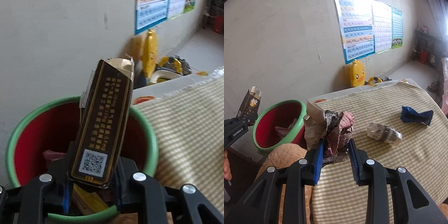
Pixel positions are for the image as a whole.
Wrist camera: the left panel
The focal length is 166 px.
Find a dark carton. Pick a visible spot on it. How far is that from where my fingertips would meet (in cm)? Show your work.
Where the fingertips would meet: at (92, 148), depth ≈ 13.1 cm
Dark carton: at (102, 124), depth ≈ 8.5 cm
Forward = object depth − fingertip depth = 8.5 − 13.1 = -4.6 cm
Right of the fingertips ≈ 0.5 cm
Down from the fingertips ≈ -2.5 cm
Total distance = √(forward² + right² + down²) = √((-4.6)² + 0.5² + (-2.5)²) = 5.3 cm
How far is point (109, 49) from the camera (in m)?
0.620
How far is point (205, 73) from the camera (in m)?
0.407
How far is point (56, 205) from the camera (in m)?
0.064
